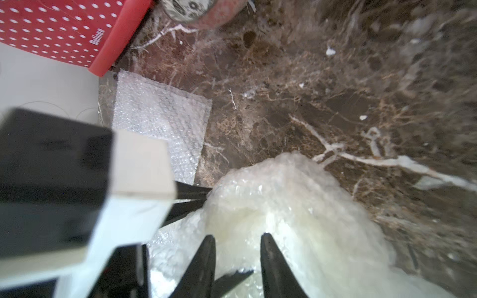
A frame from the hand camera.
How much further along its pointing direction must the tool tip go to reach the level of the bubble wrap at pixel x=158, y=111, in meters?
0.211 m.

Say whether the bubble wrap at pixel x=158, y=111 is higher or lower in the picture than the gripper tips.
Higher.

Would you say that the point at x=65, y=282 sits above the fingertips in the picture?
No.

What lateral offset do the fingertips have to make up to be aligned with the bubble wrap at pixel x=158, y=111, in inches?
Left 5.3 in.

